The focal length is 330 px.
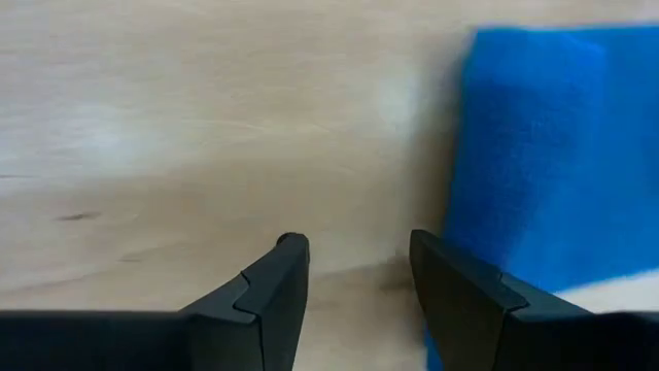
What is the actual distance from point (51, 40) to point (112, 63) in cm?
1.3

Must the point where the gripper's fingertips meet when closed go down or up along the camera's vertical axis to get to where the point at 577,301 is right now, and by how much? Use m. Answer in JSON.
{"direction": "down", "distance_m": 0.028}

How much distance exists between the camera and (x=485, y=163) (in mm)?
107

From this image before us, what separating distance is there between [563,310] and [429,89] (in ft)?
0.23

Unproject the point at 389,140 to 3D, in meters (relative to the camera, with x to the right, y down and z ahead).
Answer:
(0.018, -0.015, 0.104)

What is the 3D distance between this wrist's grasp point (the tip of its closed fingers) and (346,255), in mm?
6

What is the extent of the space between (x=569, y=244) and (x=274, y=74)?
12.2 cm

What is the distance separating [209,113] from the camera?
3.60 inches

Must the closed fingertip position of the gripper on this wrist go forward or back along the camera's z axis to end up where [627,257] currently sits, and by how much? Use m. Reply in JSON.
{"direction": "forward", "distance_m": 0.022}

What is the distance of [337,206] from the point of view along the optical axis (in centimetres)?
10.6

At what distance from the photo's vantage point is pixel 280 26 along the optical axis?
3.54 inches

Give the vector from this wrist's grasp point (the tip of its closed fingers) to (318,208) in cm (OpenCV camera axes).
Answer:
(-1.4, -1.3, -0.5)

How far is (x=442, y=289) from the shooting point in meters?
0.08

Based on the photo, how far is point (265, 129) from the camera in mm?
96

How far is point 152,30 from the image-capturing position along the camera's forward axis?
3.30 inches

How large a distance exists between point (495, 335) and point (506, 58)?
8.0 cm

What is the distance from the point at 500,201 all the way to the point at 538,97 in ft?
0.11

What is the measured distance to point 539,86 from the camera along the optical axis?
0.10 m

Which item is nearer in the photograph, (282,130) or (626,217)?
(282,130)

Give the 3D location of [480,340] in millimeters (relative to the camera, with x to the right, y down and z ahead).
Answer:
(30, 30, 66)

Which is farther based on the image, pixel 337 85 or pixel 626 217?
pixel 626 217

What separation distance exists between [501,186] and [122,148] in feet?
0.37

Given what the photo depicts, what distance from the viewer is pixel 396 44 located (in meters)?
0.10

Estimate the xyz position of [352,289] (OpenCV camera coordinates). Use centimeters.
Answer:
(0.7, 3.5, 11.5)
